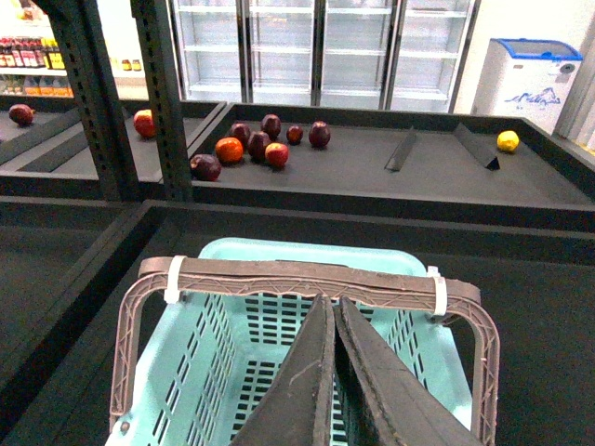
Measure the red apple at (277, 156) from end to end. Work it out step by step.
True span: about 7.5 cm
Opposite edges: (277, 143), (277, 167)
Span in the image = 167 - 143 = 24 px
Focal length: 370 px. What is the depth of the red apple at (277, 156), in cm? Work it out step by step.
Distance = focal length * true span / span in the image = 370 * 7.5 / 24 = 115.6 cm
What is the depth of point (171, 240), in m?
0.809
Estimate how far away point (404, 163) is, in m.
1.230
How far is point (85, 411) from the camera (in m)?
0.490
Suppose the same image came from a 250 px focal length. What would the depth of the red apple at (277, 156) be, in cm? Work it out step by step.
Distance = focal length * true span / span in the image = 250 * 7.5 / 24 = 78.1 cm
